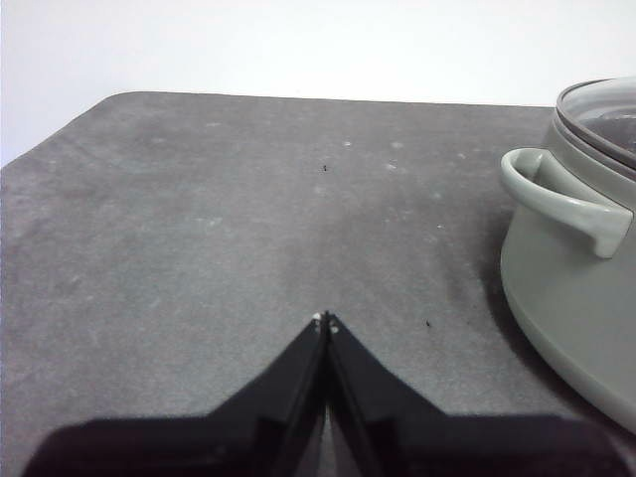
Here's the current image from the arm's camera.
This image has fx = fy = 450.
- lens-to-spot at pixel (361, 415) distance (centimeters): 7.9
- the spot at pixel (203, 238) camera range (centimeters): 38.3
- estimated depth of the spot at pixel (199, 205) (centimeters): 43.1
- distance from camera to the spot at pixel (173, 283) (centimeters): 33.2
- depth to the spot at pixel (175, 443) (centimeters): 5.3
